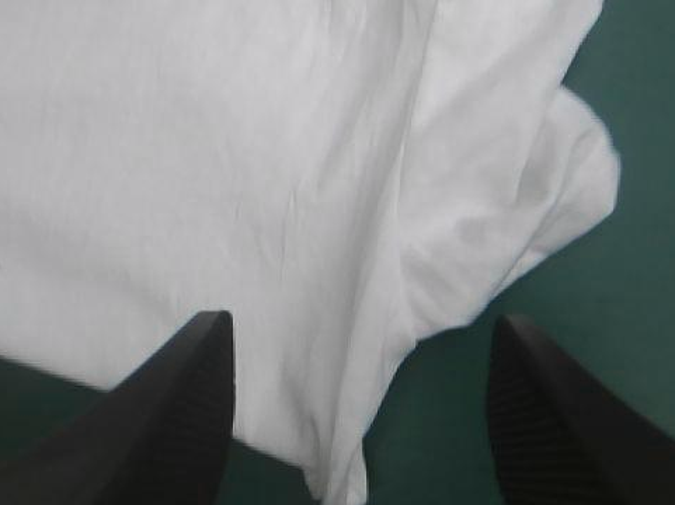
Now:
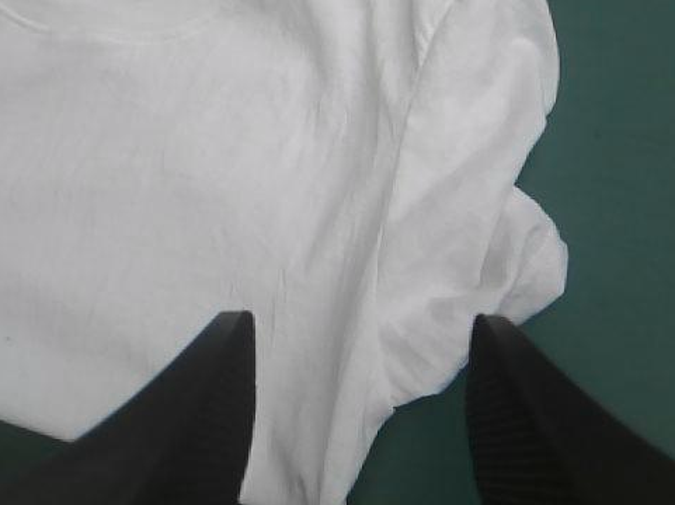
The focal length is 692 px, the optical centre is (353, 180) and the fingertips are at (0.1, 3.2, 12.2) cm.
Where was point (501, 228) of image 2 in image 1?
[543, 135]
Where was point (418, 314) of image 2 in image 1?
[446, 236]
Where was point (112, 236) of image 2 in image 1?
[107, 151]
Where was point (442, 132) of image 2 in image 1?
[477, 20]
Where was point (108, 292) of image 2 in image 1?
[104, 213]
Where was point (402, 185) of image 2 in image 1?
[428, 86]
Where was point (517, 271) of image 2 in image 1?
[560, 186]
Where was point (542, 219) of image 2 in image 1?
[592, 123]
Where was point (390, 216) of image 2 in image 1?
[415, 123]
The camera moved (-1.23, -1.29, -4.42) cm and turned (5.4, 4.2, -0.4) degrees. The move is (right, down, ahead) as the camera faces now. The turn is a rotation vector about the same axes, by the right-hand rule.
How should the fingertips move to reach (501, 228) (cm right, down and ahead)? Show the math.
Same point in image 1: (543, 135)
Lens distortion: small
Without the rotation = (543, 135) rotated by (-5.4, -4.2, 0.4) degrees = (489, 202)
Disparity in y = 202 - 228 = -26 px
Pixels from centre = 202 - 180 = 22 px
Depth = (focal length * move down - pixels from centre * move ahead) / disparity = (692 * (-1.29) - 22 * (-4.42)) / (-26) = (-892.68 - (-97.24)) / (-26) = -795.44 / (-26) = 30.6 cm
Right of the camera = (x - centre x) * depth / focal length = (501 - 353) * 30.6 / 692 = 6.5 cm
Down from the camera = (y - centre y) * depth / focal length = (228 - 180) * 30.6 / 692 = 2.1 cm
From the fingertips = (right, down, depth) - fingertips = (6.5, 2.1, 30.6) - (0.1, 3.2, 12.2) = (6.4, -1.1, 18.4) cm
Between the fingers? no
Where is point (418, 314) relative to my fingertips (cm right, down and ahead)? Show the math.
Same point in image 1: (446, 236)
Lens distortion: small
Without the rotation = (446, 236) rotated by (-5.4, -4.2, 0.4) degrees = (395, 302)
Disparity in x = 395 - 418 = -23 px
Pixels from centre = 395 - 353 = 42 px
Depth = (focal length * move right - pixels from centre * move ahead) / disparity = (692 * (-1.23) - 42 * (-4.42)) / (-23) = (-851.16 - (-185.64)) / (-23) = -665.52 / (-23) = 28.9 cm
Right of the camera = (x - centre x) * depth / focal length = (418 - 353) * 28.9 / 692 = 2.7 cm
Down from the camera = (y - centre y) * depth / focal length = (314 - 180) * 28.9 / 692 = 5.6 cm
From the fingertips = (right, down, depth) - fingertips = (2.7, 5.6, 28.9) - (0.1, 3.2, 12.2) = (2.6, 2.4, 16.7) cm
Between the fingers? no
